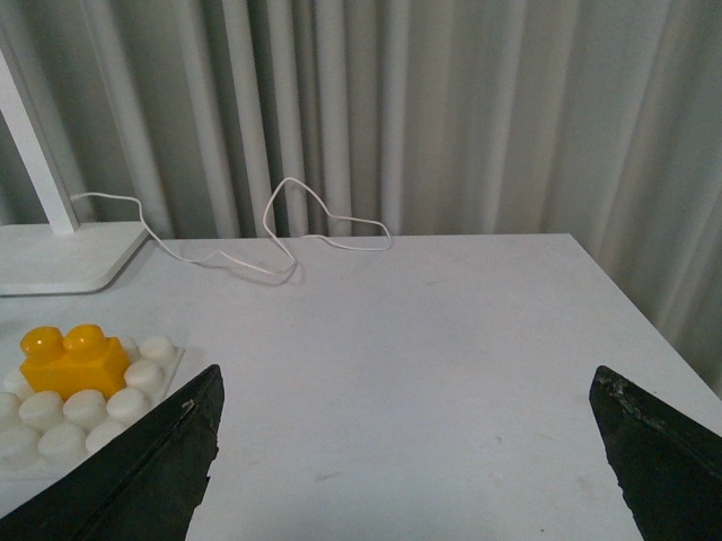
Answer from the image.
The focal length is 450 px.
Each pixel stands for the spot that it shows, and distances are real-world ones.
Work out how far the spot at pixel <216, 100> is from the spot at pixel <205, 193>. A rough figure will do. about 14 centimeters
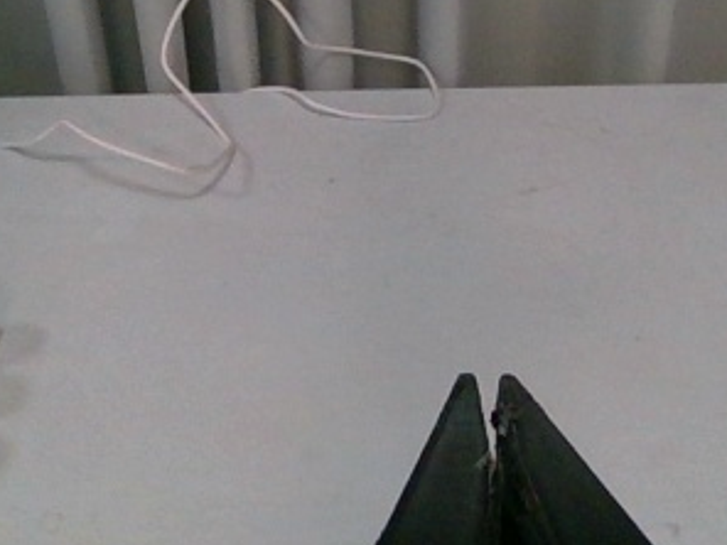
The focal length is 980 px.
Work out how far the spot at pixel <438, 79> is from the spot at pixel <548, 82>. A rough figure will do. about 8 centimeters
